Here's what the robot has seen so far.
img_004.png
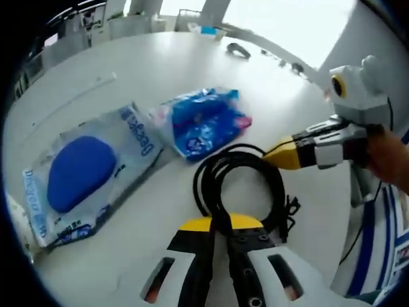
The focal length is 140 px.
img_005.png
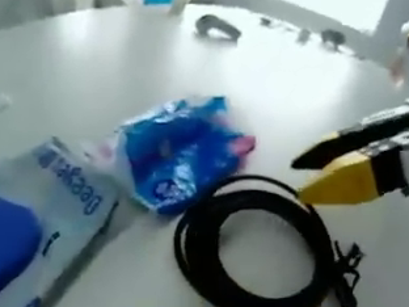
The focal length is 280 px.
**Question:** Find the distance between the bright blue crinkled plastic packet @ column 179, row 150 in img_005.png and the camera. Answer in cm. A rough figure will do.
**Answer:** 23 cm

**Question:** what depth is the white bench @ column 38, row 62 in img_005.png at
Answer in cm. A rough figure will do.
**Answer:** 40 cm

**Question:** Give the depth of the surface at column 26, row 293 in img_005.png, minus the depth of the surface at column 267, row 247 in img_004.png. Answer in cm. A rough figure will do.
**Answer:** 6 cm

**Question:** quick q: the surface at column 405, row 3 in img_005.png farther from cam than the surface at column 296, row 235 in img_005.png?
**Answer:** yes

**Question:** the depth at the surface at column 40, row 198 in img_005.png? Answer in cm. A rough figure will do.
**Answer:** 17 cm

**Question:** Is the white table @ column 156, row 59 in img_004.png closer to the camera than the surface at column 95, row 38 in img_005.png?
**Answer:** yes

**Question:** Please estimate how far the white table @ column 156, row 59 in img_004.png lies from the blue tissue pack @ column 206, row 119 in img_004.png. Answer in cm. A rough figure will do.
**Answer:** 28 cm

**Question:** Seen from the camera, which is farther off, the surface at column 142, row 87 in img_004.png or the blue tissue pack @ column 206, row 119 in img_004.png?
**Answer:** the surface at column 142, row 87 in img_004.png

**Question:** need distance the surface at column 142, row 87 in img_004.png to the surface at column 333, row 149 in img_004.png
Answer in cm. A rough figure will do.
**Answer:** 30 cm

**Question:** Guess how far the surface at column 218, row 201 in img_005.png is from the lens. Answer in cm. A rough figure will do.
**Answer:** 19 cm

